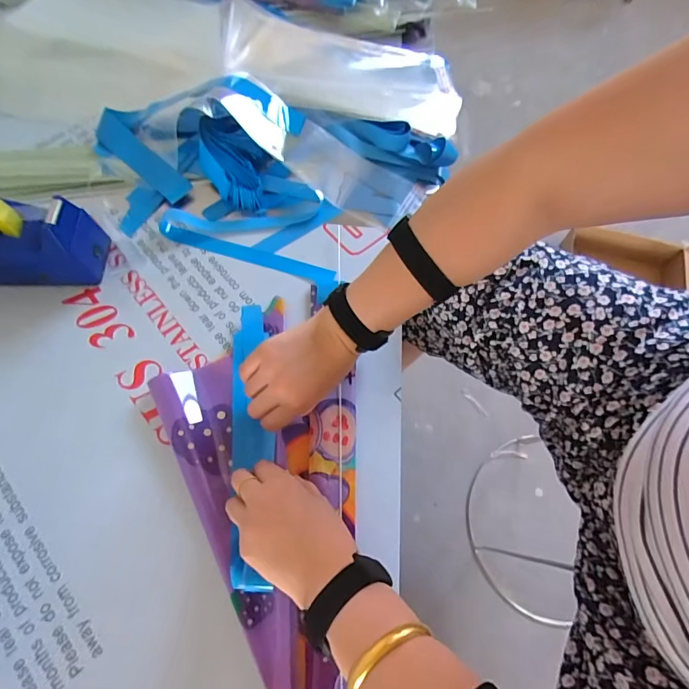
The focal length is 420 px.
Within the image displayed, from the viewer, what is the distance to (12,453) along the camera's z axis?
1.504ft

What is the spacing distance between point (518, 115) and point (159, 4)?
1.17 meters

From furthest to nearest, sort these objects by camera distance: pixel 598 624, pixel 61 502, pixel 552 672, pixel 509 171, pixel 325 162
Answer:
1. pixel 552 672
2. pixel 325 162
3. pixel 61 502
4. pixel 598 624
5. pixel 509 171

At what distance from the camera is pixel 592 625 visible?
395 millimetres

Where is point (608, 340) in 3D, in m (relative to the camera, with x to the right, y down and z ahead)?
(0.263, -0.004, 0.417)

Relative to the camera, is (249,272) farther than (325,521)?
Yes

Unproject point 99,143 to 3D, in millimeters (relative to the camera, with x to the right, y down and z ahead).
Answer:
(-347, -285, 596)

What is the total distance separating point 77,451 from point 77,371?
0.09 m

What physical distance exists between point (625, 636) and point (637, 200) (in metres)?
0.38

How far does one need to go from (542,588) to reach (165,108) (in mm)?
1043

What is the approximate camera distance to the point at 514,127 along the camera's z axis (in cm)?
142.5

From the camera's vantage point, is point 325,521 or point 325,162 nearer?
point 325,521

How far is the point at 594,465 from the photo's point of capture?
454mm

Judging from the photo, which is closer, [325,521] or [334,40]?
[325,521]

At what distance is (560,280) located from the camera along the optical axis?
0.44 meters

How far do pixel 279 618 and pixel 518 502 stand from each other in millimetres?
642

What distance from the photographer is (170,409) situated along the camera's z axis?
0.46 m

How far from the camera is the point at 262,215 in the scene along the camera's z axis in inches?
22.75

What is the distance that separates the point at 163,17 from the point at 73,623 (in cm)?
84.7

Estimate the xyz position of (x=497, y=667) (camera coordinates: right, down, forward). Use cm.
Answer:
(28.7, 60.5, 80.2)

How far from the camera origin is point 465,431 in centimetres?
94.4

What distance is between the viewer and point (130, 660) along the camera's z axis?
39.4 cm

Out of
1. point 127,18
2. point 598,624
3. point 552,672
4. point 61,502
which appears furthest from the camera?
point 552,672
